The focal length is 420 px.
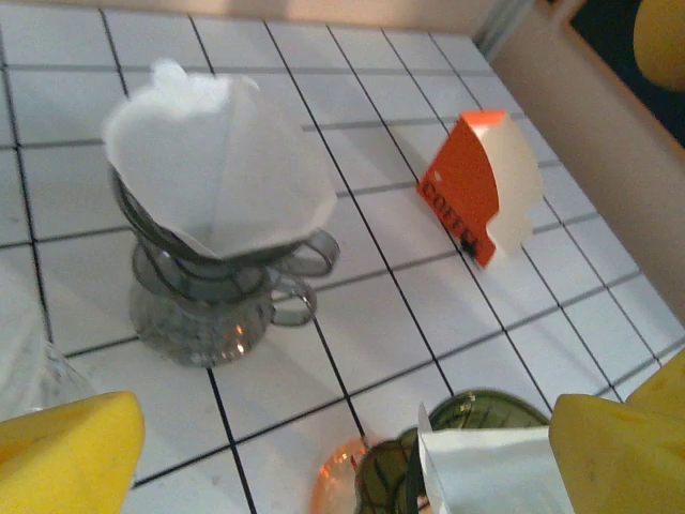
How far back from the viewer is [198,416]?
1.025 ft

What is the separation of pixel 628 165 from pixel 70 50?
75.2 cm

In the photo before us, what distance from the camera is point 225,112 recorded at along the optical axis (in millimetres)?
234

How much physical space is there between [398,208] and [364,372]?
0.201 meters

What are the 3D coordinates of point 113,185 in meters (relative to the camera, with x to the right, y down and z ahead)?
(-0.103, -0.034, 0.191)

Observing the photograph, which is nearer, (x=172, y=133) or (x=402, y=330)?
(x=172, y=133)

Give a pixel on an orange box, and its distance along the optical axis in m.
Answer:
(470, 193), 0.438 m

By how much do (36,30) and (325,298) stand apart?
409 mm

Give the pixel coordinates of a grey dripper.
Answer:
[202, 301]

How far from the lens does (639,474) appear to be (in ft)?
0.221

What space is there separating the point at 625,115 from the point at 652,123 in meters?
0.039

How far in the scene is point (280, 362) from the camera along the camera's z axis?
354mm

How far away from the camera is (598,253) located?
0.580 meters

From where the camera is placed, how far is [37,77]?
0.408 metres

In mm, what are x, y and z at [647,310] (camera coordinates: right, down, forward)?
(406, 67, 554)

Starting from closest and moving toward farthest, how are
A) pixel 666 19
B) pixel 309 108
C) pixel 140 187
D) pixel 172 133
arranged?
pixel 140 187 < pixel 172 133 < pixel 309 108 < pixel 666 19

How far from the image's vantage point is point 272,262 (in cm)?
20.4

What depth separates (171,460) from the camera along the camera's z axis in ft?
0.960

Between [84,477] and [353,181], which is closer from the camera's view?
[84,477]
